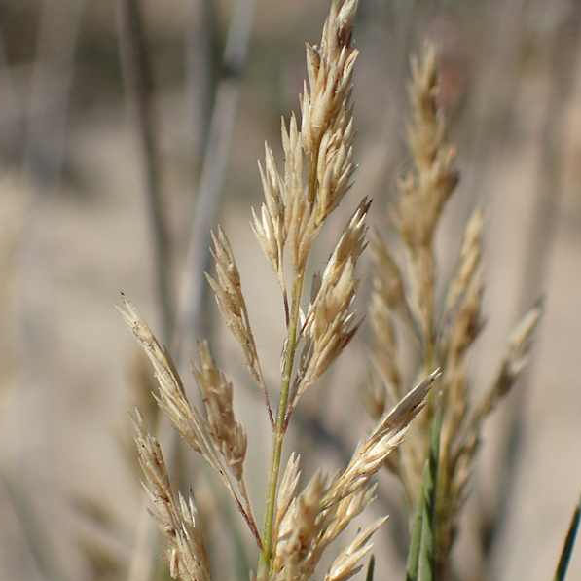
Please tell me the depth of the green stem at (279,425) as seen from the camera.
A: 8 mm
B: 80 mm
C: 18 mm
D: 38 mm
Answer: B
